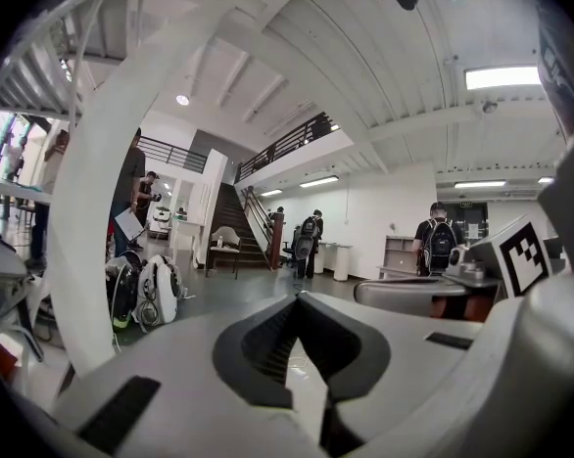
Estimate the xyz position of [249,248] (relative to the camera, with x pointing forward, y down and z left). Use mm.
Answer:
(3068, 406, 794)

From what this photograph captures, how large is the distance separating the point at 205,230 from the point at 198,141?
14.677ft

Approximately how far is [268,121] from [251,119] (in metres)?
0.71

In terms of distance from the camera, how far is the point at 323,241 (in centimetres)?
343.5

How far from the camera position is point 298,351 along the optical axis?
1.06 meters

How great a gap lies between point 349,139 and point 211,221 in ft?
8.23

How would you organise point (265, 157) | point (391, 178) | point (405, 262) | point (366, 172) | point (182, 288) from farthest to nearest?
1. point (265, 157)
2. point (366, 172)
3. point (391, 178)
4. point (405, 262)
5. point (182, 288)

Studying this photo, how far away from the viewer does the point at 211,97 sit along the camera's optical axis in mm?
3802

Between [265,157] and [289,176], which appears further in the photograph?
[265,157]

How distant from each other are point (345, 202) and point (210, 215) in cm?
274.0

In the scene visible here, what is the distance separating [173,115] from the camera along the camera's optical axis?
11.892 feet

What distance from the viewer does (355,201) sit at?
9.820 feet

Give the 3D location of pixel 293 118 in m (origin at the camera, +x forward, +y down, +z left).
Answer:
(4.627, -4.015, -0.215)

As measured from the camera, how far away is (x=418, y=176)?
2.05 m

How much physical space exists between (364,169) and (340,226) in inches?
54.26

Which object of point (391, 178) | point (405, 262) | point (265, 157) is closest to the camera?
point (405, 262)

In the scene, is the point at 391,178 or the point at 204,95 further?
the point at 204,95

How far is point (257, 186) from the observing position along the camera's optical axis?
173.35 inches

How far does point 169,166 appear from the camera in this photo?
156.92 inches

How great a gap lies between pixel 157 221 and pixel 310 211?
14.188 feet

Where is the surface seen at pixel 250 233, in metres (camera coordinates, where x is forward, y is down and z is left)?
(3.530, 0.109, 0.887)

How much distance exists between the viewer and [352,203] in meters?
3.05
